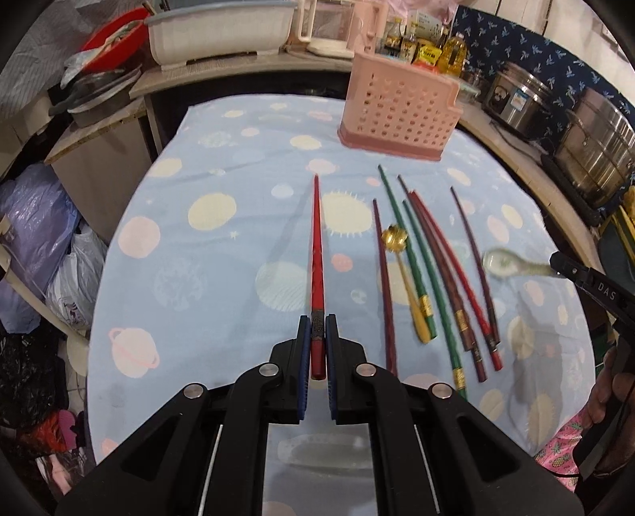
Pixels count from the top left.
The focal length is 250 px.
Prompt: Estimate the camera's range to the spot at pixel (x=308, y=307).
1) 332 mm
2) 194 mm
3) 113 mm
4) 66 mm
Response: 2) 194 mm

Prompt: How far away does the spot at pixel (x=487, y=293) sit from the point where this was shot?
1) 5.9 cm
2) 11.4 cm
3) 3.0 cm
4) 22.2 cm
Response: 4) 22.2 cm

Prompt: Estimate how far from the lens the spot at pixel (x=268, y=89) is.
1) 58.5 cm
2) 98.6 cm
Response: 1) 58.5 cm

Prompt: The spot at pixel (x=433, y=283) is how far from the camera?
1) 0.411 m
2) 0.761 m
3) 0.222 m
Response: 3) 0.222 m

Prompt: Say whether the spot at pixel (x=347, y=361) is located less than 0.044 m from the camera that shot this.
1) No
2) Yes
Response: 1) No

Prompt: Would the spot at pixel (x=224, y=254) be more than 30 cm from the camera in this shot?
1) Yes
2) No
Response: 2) No

